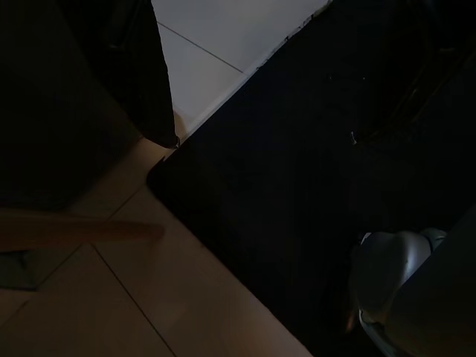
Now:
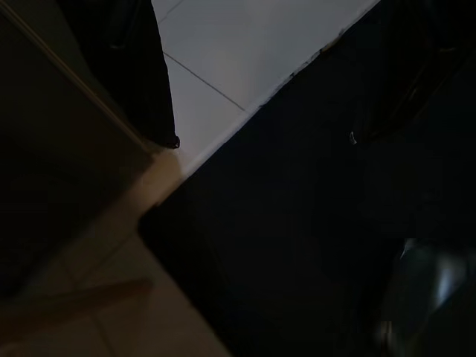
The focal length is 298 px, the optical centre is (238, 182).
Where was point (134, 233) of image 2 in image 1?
[142, 187]
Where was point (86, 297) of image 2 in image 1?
[110, 223]
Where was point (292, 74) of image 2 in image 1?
[287, 38]
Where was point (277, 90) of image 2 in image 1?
[273, 52]
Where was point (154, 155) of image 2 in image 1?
hidden
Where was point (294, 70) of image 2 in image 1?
[289, 33]
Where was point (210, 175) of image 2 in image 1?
[214, 129]
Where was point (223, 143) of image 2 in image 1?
[225, 101]
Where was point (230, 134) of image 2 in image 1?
[231, 93]
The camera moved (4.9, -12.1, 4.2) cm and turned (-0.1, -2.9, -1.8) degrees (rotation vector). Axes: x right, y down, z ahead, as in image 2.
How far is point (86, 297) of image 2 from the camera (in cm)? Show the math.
Match in image 1: (110, 223)
Lens distortion: small
Corrected for the turn = (110, 223) rotated by (0.1, 2.9, 1.8) degrees = (126, 218)
Disparity in y = 218 - 297 = -79 px
Pixels from centre = 218 - 182 = 36 px
Depth = (focal length * move down - pixels from centre * move ahead) / disparity = (298 * (-12.1) - 36 * 4.2) / (-79) = (-3605.8 - 151.2) / (-79) = -3757 / (-79) = 47.6 cm
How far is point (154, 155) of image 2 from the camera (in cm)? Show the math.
Match in image 1: hidden, so can't triangulate
Estimated depth ~ 76.0 cm
